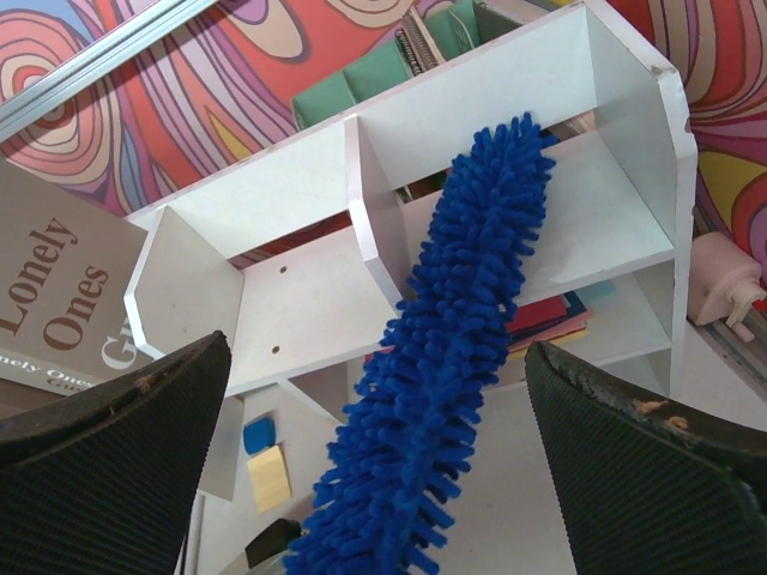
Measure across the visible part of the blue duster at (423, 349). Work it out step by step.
Real span ≈ 7.8 cm
Opposite edges: (383, 334), (497, 378)
Span in the image = √((497 − 383)² + (378 − 334)²) = 122 px
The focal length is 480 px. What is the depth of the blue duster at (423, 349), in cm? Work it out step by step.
Depth = focal length × real span ÷ span in the image = 480 × 7.8 ÷ 122 = 30.7 cm
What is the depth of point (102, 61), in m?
0.547
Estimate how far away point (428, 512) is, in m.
0.237
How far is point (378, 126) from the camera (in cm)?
37.9
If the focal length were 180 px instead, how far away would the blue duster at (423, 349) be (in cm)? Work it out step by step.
Depth = focal length × real span ÷ span in the image = 180 × 7.8 ÷ 122 = 11.5 cm
